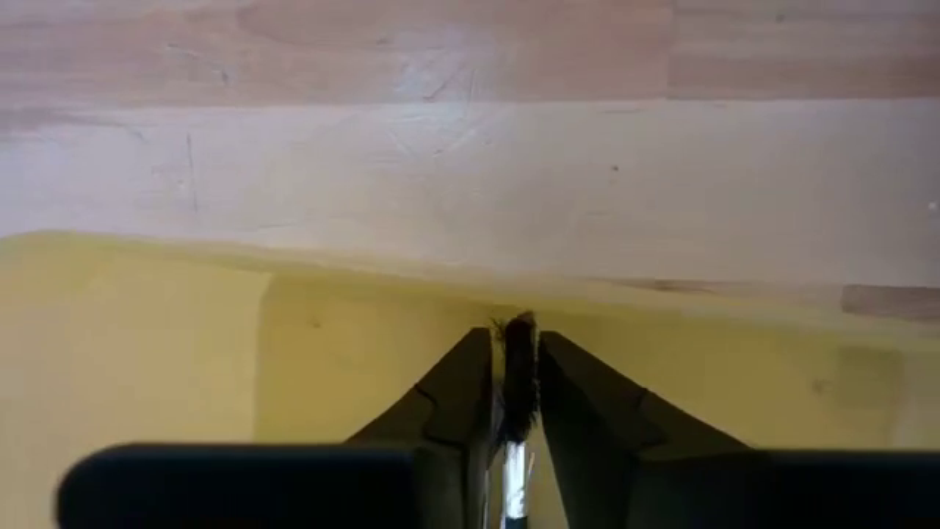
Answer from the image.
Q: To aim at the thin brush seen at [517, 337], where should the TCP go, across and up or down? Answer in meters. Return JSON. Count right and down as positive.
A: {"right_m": 0.000, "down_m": -0.002}
